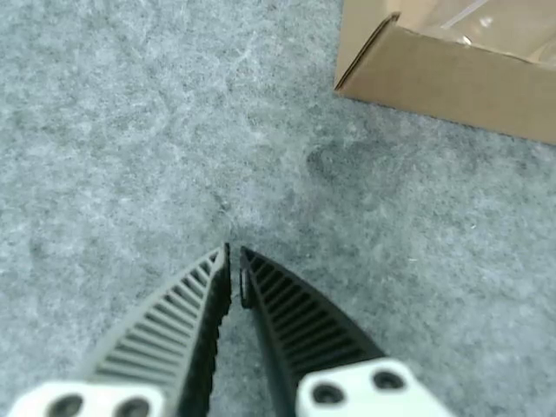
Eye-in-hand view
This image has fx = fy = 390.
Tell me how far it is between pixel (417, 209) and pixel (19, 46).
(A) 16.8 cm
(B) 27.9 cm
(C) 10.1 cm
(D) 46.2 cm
A
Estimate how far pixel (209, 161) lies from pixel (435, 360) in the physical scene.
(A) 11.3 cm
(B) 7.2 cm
A
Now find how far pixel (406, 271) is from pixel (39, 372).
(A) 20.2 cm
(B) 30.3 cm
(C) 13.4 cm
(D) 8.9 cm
C
